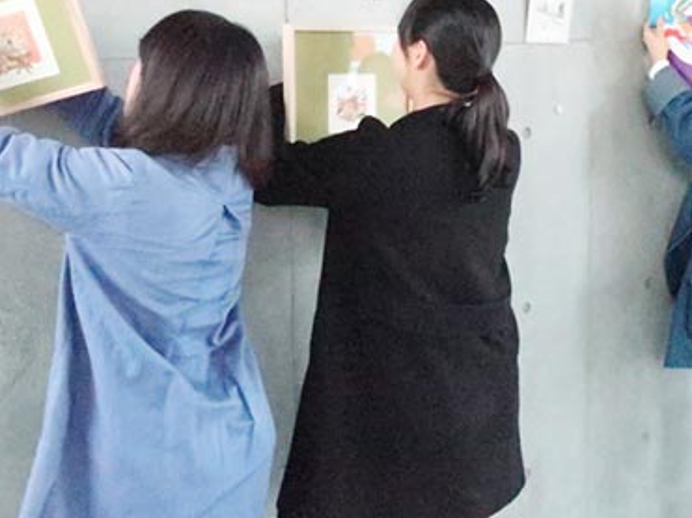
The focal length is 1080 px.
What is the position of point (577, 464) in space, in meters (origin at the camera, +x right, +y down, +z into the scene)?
(0.55, 0.49, 2.58)

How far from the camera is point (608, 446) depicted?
8.67ft

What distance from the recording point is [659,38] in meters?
2.44

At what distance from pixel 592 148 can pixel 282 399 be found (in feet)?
3.09

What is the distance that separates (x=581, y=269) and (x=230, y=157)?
1.18m

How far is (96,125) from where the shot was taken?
174 centimetres

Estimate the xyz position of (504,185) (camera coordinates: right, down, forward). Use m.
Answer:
(0.26, -0.12, 1.80)

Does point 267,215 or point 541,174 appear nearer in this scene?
point 267,215

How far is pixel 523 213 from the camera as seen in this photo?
2370 millimetres

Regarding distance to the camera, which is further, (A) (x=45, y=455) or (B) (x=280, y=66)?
(B) (x=280, y=66)

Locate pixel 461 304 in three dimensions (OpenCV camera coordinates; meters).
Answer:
(0.19, 0.08, 1.82)

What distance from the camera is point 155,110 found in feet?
4.91

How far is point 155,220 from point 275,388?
68cm

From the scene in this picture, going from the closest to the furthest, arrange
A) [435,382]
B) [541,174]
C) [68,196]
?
1. [68,196]
2. [435,382]
3. [541,174]

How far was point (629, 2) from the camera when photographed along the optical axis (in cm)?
246

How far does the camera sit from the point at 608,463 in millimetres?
2648

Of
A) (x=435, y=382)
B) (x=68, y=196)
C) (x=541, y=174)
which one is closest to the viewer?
(x=68, y=196)

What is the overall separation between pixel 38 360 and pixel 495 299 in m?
0.77

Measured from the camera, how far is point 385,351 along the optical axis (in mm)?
1810

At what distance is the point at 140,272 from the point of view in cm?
152

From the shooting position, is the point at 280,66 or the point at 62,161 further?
the point at 280,66

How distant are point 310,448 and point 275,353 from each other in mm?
266

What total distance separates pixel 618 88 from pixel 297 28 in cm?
93
